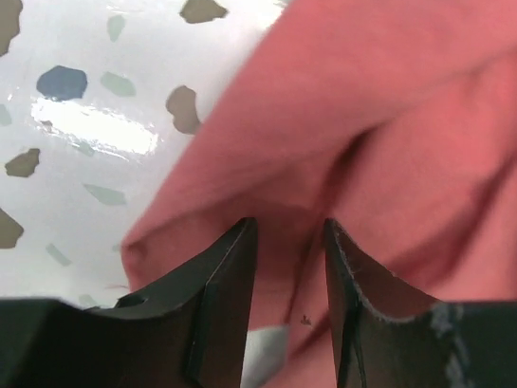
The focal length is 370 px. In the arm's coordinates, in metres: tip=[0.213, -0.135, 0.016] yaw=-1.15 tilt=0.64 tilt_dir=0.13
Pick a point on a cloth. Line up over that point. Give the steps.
Cloth: at (420, 104)
Where the gripper would land: (287, 224)
Error right in the image ≈ 0.052 m
Error up in the image ≈ 0.048 m
Image right, in the arm's axes = (cos(yaw), sin(yaw)) = (cos(-1.15), sin(-1.15)) = (0.408, -0.913)
Image up, in the arm's axes = (-sin(yaw), cos(yaw)) = (0.913, 0.408)
Move = error right × image right + error up × image up = 0.052 × (0.408, -0.913) + 0.048 × (0.913, 0.408) = (0.065, -0.028) m
New position = tip + move = (0.213, -0.135) + (0.065, -0.028) = (0.278, -0.163) m
Length of the move = √(0.065² + (-0.028)²) = 0.071 m
Already lined up (within 0.02 m)? 0.071 ≥ 0.02, so no
